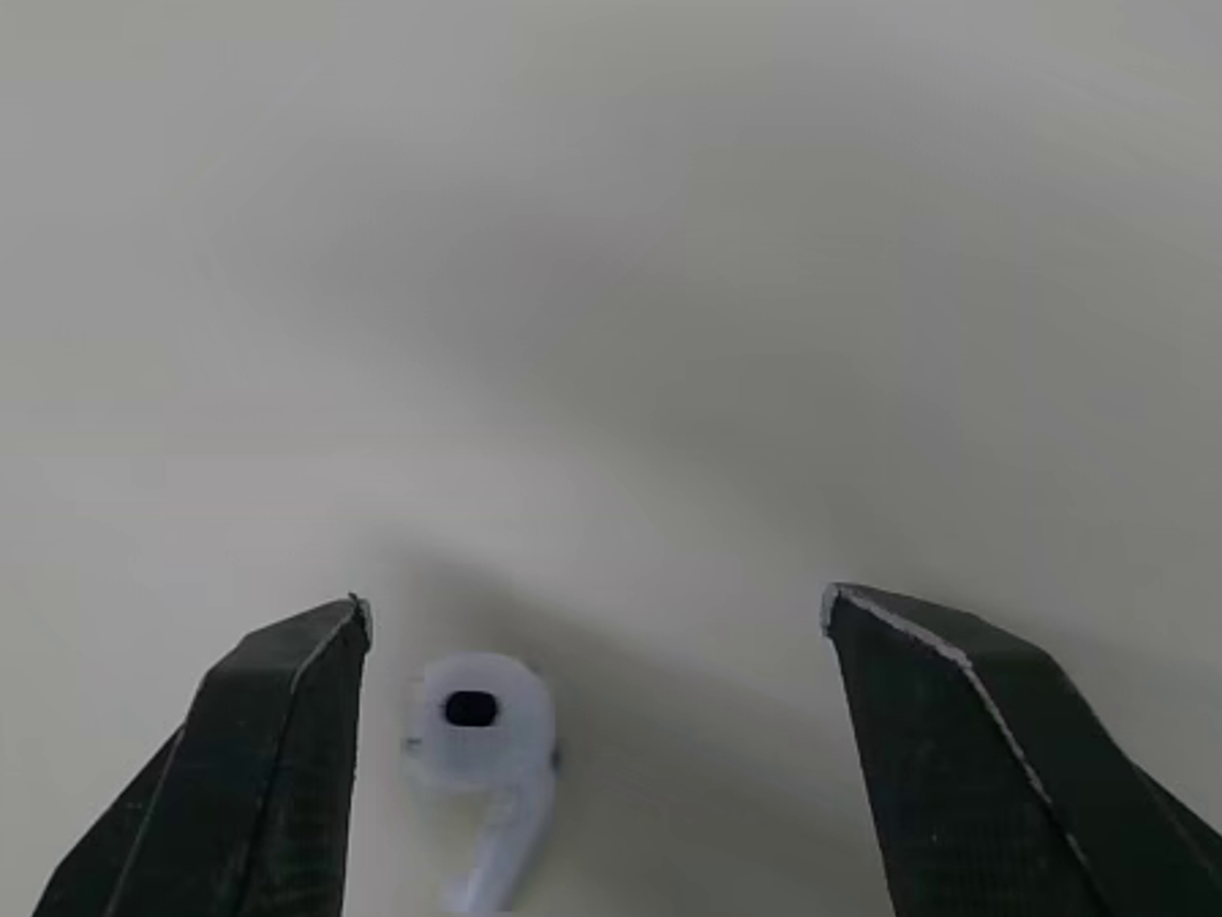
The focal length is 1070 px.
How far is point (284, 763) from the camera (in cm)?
7.1
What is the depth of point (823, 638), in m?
0.113
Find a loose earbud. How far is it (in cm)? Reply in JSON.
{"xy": [480, 763], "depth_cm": 11.7}
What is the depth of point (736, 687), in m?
0.115
